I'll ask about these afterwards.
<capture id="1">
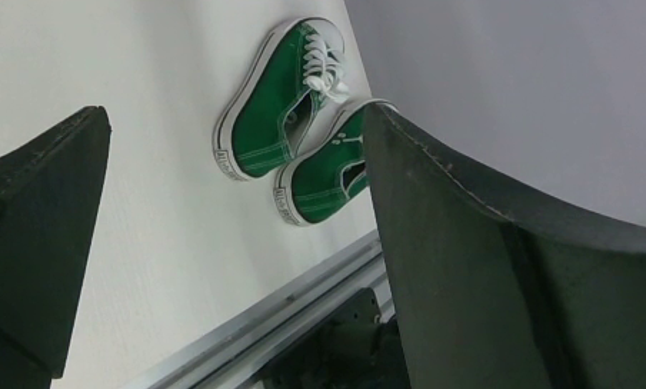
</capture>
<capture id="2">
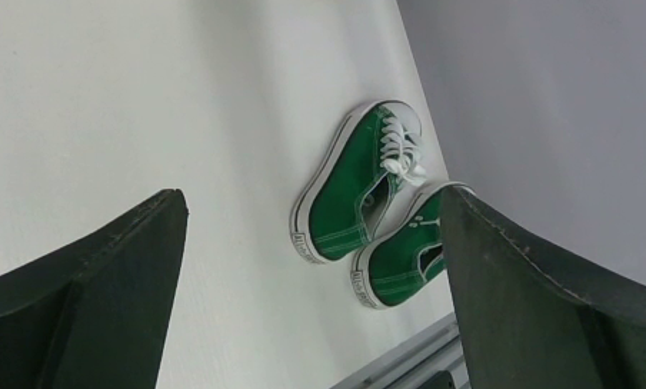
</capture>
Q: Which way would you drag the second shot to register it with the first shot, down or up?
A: up
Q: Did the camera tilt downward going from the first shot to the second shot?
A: no
